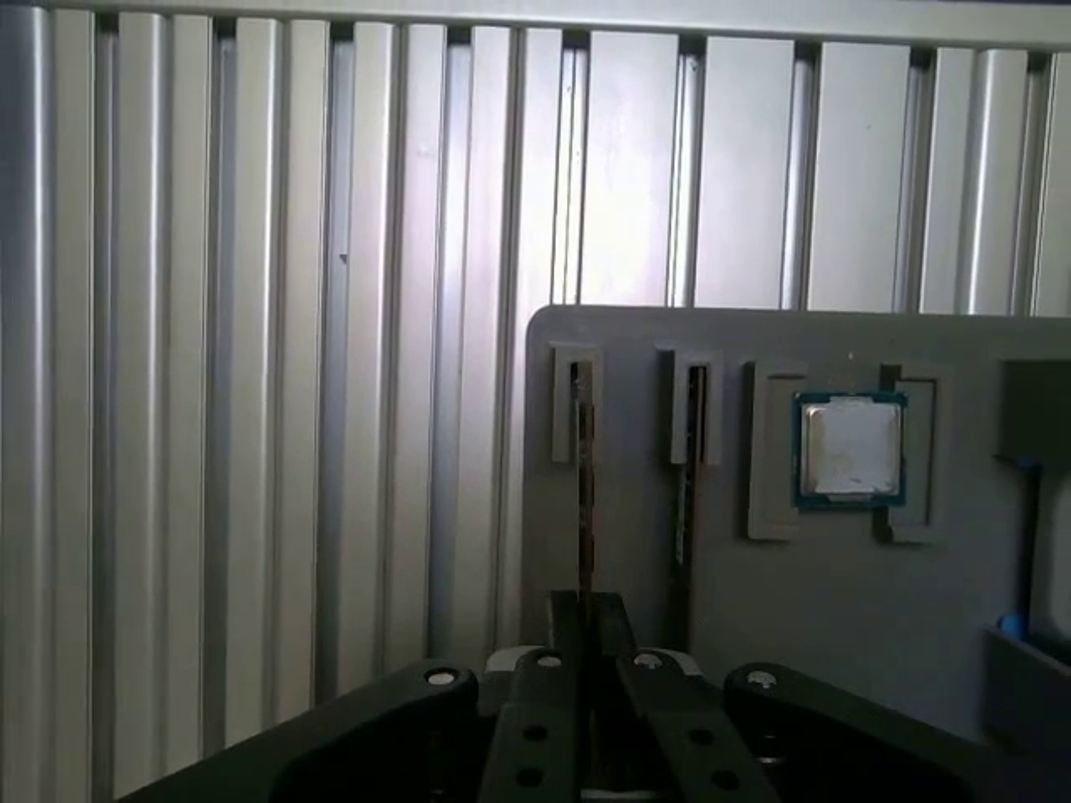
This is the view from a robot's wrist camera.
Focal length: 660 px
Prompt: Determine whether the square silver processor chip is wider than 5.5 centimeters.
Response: No.

